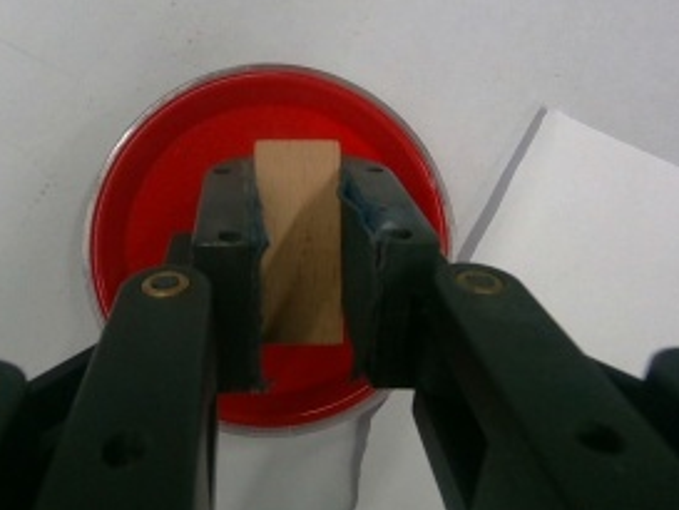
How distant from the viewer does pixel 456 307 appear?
0.069 meters

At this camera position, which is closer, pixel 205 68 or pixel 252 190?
pixel 252 190

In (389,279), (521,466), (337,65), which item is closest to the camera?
(521,466)

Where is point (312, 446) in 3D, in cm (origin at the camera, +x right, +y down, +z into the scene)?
(-0.7, 4.4, 12.5)

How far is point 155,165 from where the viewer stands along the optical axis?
0.365ft

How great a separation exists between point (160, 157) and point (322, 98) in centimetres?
3.7

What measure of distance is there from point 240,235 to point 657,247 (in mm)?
111

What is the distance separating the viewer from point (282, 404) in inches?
4.41

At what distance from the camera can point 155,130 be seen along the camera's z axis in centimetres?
11.0

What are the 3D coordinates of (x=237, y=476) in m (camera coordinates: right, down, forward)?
(-0.024, 0.051, 0.123)

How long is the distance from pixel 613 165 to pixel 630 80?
0.021m

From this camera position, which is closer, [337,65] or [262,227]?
[262,227]

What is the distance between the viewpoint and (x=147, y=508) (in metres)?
0.041

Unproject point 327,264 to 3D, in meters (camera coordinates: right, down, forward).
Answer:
(-0.002, 0.002, 0.091)

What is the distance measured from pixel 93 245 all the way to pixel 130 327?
0.055m

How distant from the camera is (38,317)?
119 mm

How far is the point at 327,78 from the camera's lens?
0.381 feet

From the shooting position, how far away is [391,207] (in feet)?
0.258

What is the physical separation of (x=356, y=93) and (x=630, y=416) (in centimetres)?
8.3

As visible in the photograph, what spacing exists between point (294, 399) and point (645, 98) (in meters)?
0.110

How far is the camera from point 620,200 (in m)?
0.137

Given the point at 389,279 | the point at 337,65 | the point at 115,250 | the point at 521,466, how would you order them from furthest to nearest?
the point at 337,65, the point at 115,250, the point at 389,279, the point at 521,466

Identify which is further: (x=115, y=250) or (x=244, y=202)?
(x=115, y=250)
